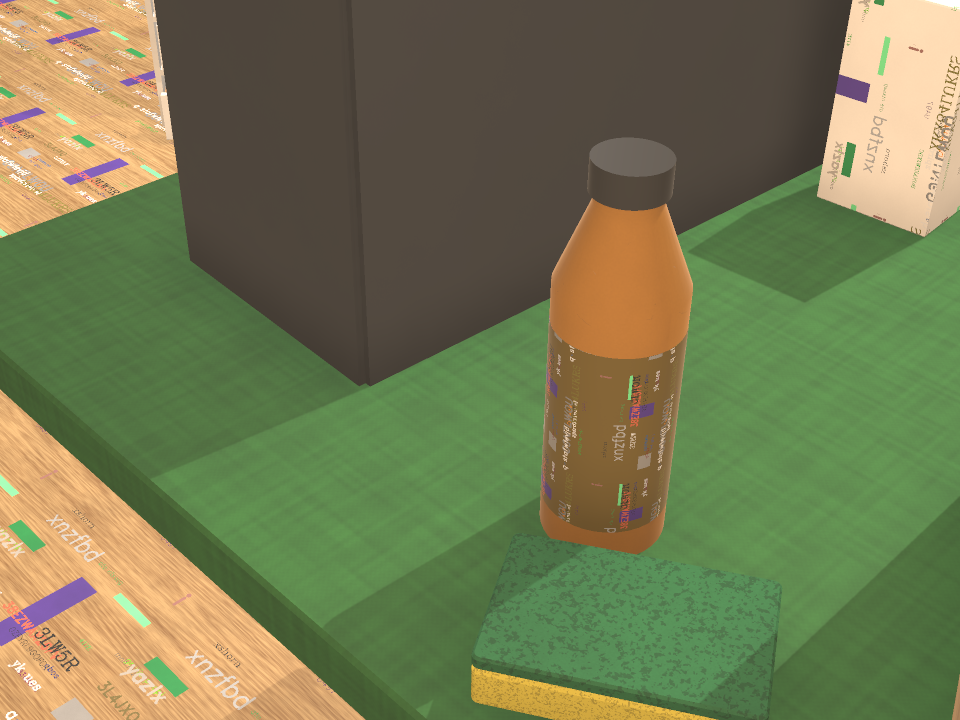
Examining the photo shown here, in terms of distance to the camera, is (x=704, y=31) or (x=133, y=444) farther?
(x=704, y=31)

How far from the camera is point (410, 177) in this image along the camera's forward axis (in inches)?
22.60

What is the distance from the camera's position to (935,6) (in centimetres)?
67.6

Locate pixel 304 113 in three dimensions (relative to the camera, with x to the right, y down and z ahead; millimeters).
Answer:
(-76, -106, 560)

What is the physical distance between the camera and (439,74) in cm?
55.8

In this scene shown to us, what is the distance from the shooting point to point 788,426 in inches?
23.49

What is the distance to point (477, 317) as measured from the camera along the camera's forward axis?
2.131 ft

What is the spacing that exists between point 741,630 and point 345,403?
0.227 metres

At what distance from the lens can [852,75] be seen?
726mm

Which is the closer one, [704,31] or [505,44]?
[505,44]

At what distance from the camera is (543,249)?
661 mm

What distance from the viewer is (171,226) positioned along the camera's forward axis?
0.741 metres

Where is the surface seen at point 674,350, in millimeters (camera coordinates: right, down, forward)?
(71, -3, 474)

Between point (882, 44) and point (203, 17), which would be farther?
point (882, 44)

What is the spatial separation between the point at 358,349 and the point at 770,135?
0.300 m

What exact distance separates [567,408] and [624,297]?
0.184ft

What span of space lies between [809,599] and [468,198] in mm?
237

